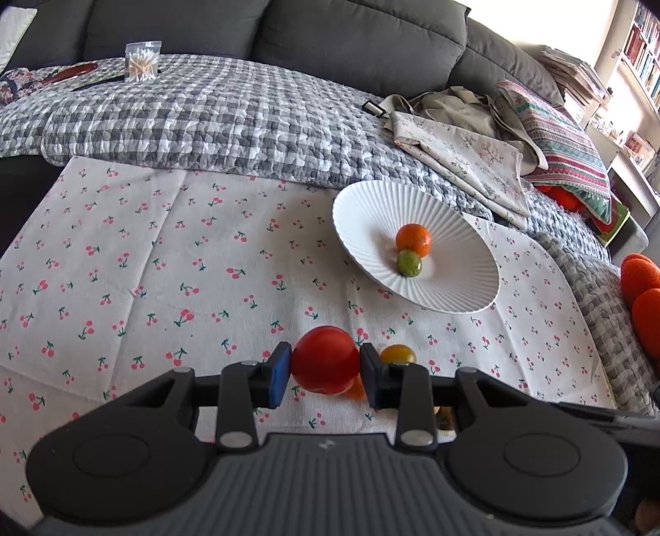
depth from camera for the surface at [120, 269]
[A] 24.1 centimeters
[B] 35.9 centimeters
[A]
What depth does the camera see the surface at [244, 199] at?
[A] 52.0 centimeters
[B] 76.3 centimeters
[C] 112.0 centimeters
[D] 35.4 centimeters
[D]
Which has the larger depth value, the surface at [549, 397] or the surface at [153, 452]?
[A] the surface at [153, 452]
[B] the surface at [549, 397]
[B]
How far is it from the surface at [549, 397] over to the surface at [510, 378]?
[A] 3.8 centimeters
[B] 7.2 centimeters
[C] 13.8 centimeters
[B]
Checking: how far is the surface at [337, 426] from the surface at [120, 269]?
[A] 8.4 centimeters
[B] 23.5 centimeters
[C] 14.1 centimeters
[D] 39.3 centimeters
[B]
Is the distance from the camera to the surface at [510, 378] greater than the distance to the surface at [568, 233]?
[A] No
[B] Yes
[A]
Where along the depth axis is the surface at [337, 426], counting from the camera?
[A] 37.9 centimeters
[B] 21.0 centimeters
[B]
